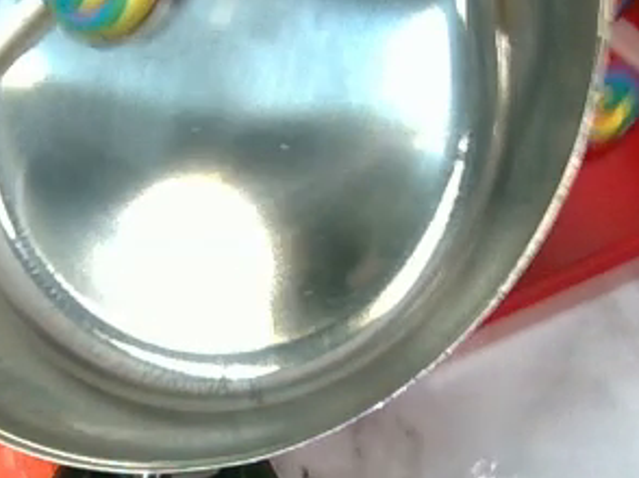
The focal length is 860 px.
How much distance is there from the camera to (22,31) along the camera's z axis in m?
0.142

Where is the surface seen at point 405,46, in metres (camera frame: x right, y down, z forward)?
(0.013, -0.030, 0.143)

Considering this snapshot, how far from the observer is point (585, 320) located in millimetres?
252

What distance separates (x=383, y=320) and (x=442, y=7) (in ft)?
0.166

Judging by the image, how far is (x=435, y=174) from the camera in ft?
0.452

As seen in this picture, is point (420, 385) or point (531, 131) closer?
point (531, 131)

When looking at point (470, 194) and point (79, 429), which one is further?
point (470, 194)

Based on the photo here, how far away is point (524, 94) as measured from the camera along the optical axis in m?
0.133

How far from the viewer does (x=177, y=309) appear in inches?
5.25

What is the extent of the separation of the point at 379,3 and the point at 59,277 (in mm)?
67

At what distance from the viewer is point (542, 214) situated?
118 millimetres

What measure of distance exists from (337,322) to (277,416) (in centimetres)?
2.1

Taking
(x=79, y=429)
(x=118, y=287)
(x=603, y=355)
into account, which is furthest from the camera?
(x=603, y=355)

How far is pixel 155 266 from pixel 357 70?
45mm

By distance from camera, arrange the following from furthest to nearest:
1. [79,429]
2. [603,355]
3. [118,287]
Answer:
[603,355] → [118,287] → [79,429]

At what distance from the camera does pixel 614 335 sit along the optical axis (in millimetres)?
250

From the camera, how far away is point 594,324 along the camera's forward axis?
0.826ft

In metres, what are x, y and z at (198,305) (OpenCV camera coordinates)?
(-0.019, 0.010, 0.133)

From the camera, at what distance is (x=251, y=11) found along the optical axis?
0.145 m

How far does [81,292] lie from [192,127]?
3.3cm

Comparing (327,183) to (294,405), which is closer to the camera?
(294,405)

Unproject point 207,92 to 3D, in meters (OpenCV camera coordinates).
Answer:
(-0.019, -0.024, 0.143)

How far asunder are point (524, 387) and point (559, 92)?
0.141m
